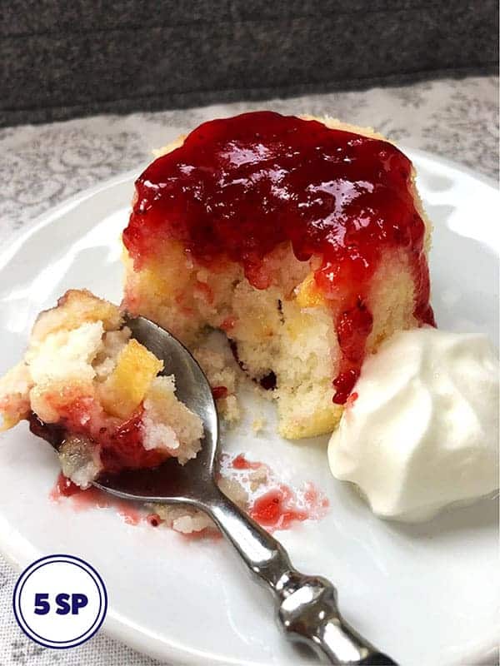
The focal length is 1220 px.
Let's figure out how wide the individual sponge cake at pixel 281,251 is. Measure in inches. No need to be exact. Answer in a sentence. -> Measured across, the individual sponge cake at pixel 281,251 comes to 3 inches.
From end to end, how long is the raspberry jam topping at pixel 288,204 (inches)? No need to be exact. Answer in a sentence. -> Judging from the image, the raspberry jam topping at pixel 288,204 is about 3 inches long.
